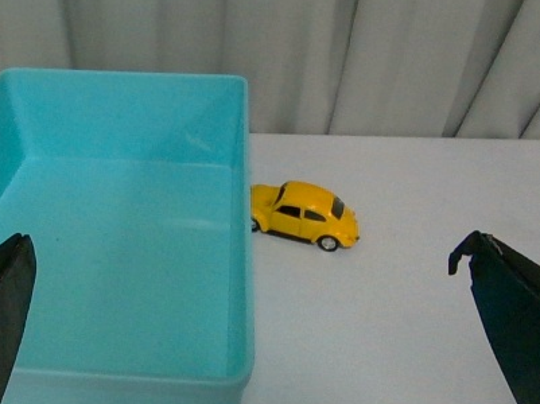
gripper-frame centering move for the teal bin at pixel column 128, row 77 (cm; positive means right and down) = (-7.0, 14.8)
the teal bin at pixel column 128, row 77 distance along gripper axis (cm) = 39.0
